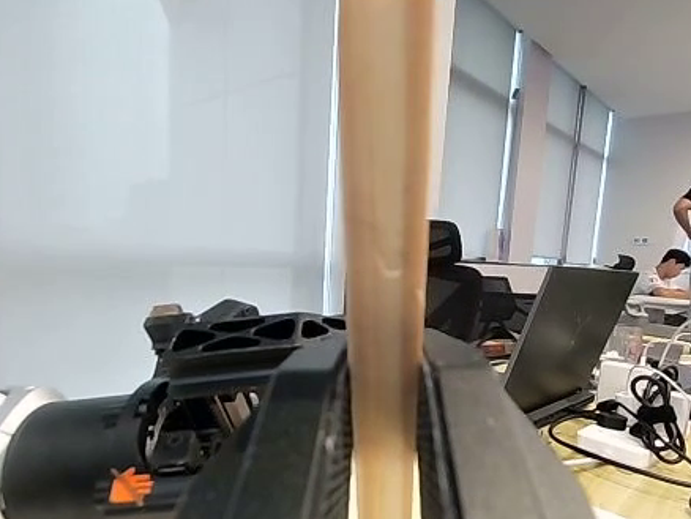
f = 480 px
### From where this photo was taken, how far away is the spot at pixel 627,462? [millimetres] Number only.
546

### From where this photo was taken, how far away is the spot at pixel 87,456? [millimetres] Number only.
158

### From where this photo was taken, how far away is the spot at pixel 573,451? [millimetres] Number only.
579

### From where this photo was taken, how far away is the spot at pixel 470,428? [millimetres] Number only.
65

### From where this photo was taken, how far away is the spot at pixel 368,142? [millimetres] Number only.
69

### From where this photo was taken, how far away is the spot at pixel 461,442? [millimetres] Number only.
63

